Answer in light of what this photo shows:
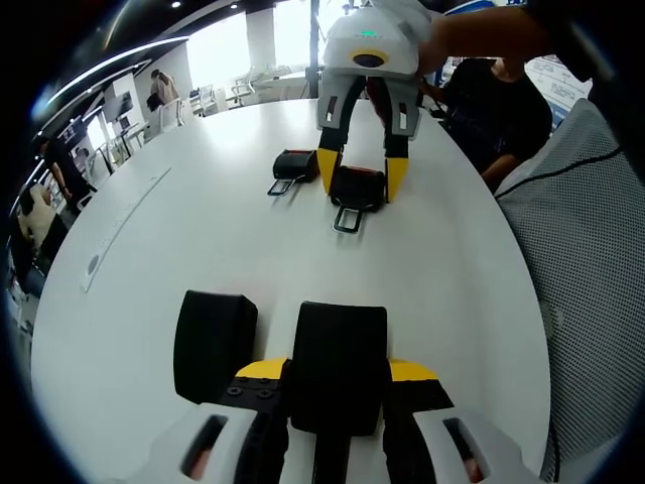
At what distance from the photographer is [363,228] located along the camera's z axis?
0.183 metres

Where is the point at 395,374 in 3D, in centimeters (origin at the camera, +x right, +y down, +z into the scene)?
(2.8, 5.2, 8.3)

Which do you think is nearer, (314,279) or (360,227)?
(314,279)

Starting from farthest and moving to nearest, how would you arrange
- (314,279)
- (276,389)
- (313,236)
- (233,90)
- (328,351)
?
(233,90), (313,236), (314,279), (328,351), (276,389)

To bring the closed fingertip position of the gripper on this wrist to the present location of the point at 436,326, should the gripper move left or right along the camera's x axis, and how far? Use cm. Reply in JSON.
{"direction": "right", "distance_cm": 6.7}

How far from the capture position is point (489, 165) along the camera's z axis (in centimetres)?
59.2

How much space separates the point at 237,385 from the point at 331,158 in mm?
195

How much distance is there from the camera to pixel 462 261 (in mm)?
161

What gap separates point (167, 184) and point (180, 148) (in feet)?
0.612

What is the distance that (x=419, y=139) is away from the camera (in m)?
0.309

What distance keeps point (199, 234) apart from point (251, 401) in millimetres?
180

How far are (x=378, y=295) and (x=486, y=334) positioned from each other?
0.299 ft

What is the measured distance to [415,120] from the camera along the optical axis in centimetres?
15.9

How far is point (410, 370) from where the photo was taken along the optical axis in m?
0.084

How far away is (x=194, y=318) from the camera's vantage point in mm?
105

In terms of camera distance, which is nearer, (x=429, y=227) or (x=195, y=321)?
(x=195, y=321)

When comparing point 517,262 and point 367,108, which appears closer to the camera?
point 517,262

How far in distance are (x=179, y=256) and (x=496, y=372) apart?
287mm

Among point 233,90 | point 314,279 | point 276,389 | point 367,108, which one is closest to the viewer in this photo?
point 276,389

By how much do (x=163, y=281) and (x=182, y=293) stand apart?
0.109ft

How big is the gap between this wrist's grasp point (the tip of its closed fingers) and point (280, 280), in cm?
7.1

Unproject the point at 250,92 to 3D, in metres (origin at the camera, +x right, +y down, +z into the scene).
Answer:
(-1.348, -2.672, 2.475)

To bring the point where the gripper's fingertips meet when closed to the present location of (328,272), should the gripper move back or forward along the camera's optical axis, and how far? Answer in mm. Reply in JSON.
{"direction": "forward", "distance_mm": 42}

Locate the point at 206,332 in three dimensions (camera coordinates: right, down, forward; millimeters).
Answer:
(-73, 43, 101)

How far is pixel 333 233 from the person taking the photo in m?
0.180

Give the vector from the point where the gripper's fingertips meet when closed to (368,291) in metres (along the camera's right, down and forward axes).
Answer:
(0.021, -0.035, 0.032)

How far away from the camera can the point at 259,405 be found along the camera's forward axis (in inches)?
2.38
